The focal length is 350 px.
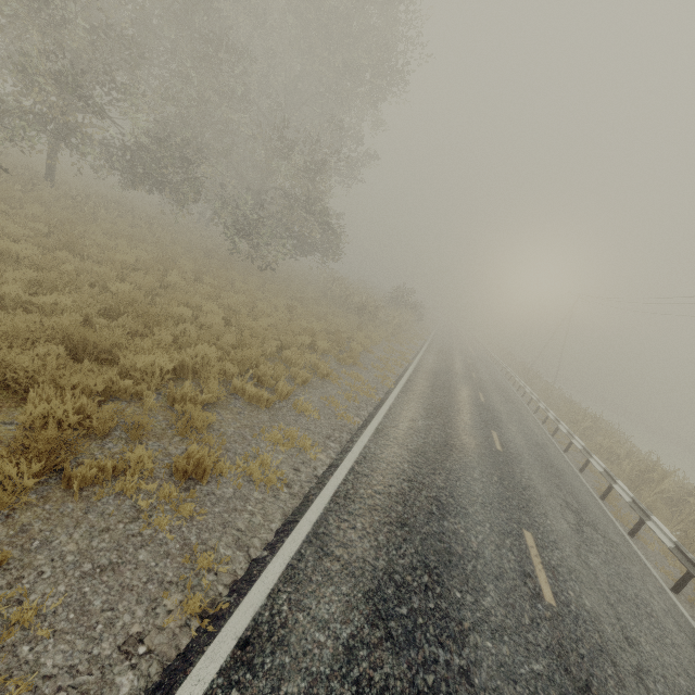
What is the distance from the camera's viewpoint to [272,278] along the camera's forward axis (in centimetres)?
2117

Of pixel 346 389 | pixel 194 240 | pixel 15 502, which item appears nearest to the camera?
pixel 15 502

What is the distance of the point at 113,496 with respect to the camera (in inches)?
152

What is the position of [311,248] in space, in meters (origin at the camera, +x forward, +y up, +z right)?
(24.34, 6.96, -2.55)

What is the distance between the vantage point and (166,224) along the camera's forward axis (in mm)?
20516

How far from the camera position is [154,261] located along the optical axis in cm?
1278

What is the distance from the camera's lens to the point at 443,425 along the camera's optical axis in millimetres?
10594

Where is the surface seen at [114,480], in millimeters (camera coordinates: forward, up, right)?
(4062, -1555, -2723)

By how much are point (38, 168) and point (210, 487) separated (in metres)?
22.3

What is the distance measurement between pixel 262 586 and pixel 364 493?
2.45 meters

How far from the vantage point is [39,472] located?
3.63 metres

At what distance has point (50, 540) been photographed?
3.20 metres

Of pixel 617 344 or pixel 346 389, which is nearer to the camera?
pixel 346 389

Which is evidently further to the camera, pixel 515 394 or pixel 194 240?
pixel 515 394

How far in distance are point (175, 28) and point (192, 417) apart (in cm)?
1877

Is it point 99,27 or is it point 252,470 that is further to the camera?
point 99,27

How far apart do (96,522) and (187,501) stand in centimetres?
94

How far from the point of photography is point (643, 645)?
530 centimetres

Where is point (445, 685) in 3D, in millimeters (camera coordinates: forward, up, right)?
(3363, -3274, 951)

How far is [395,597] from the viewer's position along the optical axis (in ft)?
13.3

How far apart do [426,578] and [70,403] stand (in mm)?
4884

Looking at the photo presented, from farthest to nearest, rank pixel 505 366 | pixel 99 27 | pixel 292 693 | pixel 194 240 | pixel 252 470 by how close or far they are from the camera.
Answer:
pixel 505 366, pixel 194 240, pixel 99 27, pixel 252 470, pixel 292 693

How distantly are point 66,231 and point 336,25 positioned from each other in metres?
15.8
